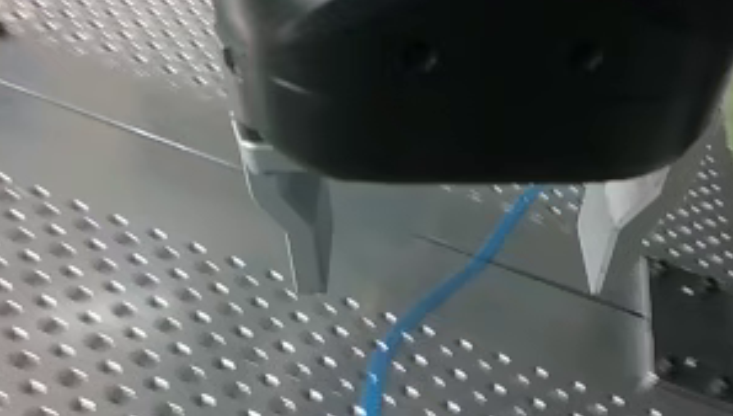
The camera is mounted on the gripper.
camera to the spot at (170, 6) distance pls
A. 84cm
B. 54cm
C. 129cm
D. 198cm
B. 54cm
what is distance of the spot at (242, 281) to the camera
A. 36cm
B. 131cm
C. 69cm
A. 36cm
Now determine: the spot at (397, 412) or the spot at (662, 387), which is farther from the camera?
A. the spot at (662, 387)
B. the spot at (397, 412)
A. the spot at (662, 387)
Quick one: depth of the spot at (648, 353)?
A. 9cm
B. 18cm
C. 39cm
C. 39cm
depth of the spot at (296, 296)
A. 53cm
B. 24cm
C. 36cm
C. 36cm
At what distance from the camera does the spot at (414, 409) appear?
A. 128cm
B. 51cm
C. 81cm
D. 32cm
D. 32cm
